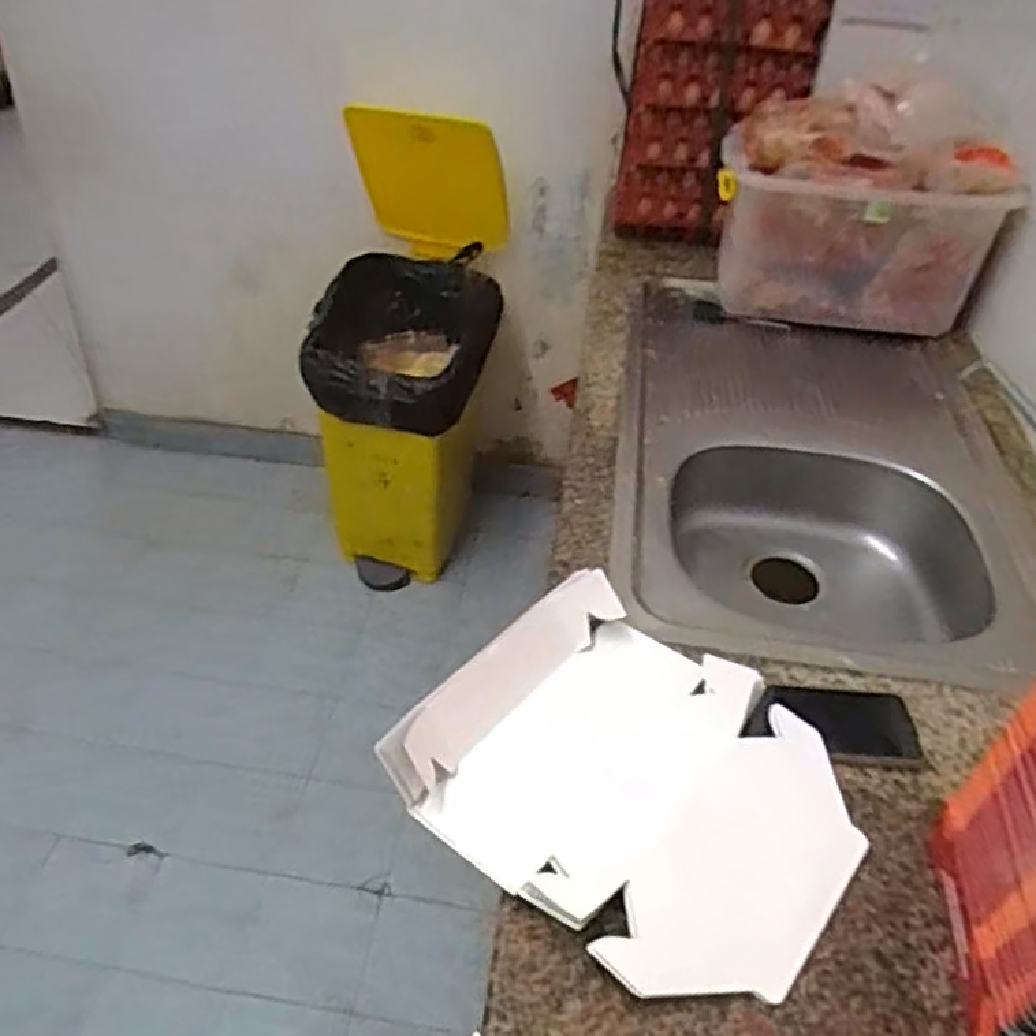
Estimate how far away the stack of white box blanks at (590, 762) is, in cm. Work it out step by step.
Opposite edges: (463, 663), (816, 945)
Actual size ≈ 37.6 cm
Size in the image = sqrt((816 - 463)^2 + (945 - 663)^2) = 452 px
Focal length ≈ 880 px
Depth = focal length * actual size / size in the image = 880 * 37.6 / 452 = 73.2 cm
